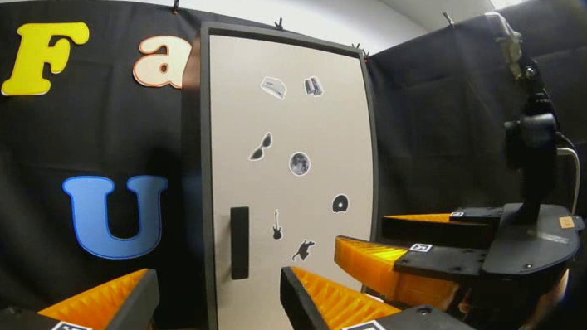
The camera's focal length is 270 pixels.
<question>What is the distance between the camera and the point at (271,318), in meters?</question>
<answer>0.485 meters</answer>
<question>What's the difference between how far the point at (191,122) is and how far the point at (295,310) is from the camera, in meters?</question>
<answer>0.387 meters</answer>
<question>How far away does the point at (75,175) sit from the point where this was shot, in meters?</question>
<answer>0.578 meters</answer>
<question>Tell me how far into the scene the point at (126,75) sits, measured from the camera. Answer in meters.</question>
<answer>0.678 meters</answer>
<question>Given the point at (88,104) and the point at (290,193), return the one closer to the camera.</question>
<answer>the point at (290,193)</answer>
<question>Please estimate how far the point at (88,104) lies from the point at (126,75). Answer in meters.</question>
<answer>0.172 meters</answer>
